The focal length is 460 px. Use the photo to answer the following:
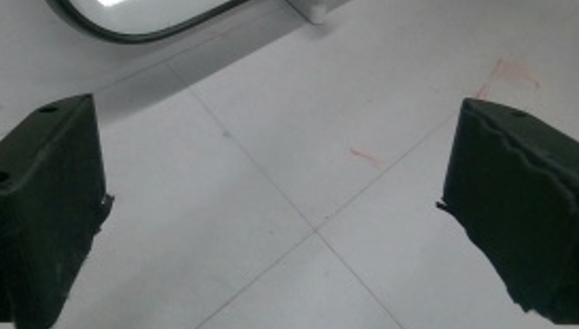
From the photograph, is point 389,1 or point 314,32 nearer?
point 314,32

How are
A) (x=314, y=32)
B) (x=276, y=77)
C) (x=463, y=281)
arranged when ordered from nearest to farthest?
(x=463, y=281), (x=276, y=77), (x=314, y=32)

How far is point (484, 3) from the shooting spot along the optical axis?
28.0 cm

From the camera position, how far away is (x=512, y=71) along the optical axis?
253mm

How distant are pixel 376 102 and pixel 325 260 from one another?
0.082 m

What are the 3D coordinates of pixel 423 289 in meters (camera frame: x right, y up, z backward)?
(0.047, -0.045, -0.170)

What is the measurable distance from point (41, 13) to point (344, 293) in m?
0.164

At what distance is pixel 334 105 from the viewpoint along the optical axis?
0.203 m

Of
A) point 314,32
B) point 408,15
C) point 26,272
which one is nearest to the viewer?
point 26,272

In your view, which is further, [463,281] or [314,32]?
[314,32]

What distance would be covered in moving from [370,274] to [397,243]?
0.019 meters

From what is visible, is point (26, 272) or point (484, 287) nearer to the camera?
point (26, 272)

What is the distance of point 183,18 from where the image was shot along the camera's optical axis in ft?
0.537

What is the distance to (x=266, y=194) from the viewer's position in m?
0.170

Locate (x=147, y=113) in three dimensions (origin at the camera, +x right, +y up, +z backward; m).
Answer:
(-0.055, 0.020, -0.173)

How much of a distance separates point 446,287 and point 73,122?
5.57 inches

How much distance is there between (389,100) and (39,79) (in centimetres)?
14.8

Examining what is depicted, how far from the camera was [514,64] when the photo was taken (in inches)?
10.09

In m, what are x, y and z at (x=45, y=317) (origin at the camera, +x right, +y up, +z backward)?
(-0.042, -0.026, -0.075)

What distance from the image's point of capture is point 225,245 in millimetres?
156

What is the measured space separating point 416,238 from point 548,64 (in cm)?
15.1

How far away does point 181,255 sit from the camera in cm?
14.9

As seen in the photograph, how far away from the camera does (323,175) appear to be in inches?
7.18
